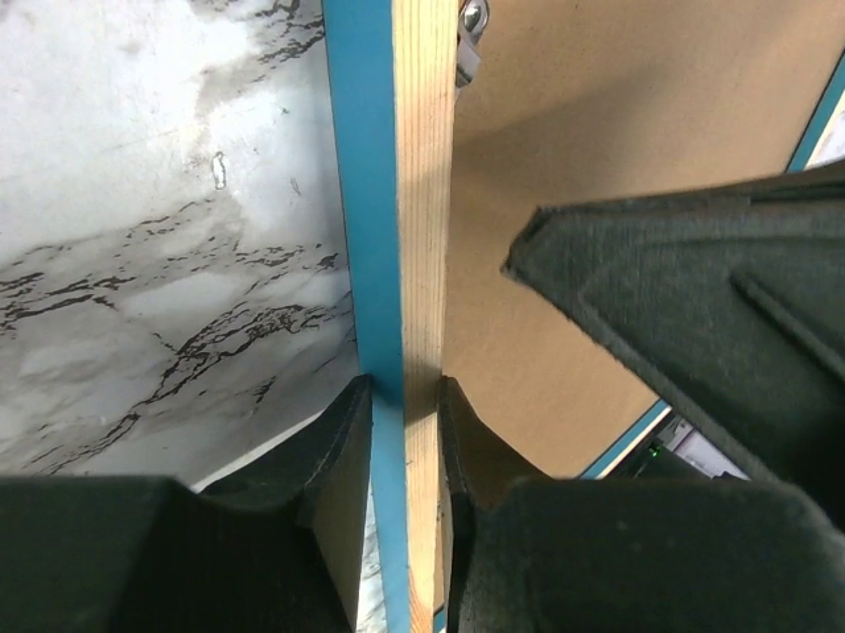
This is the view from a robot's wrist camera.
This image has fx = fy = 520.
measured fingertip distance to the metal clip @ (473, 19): 94 mm.
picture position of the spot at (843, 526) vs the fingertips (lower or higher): Lower.
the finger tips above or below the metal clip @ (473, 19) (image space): Below.
